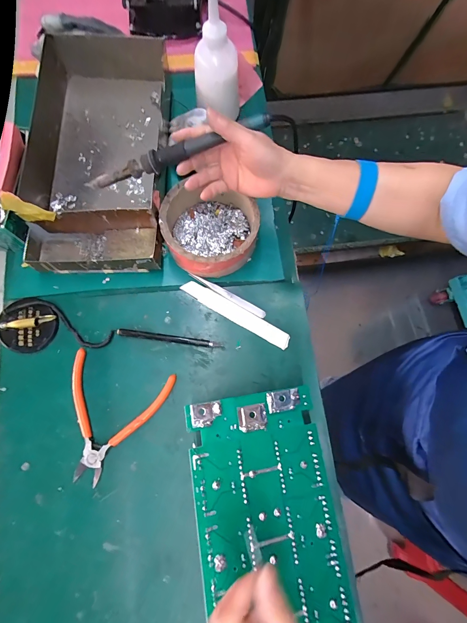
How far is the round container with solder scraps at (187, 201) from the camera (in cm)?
38.5
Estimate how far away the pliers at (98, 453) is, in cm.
34.9
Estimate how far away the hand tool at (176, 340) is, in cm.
37.6
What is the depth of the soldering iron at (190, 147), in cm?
31.0
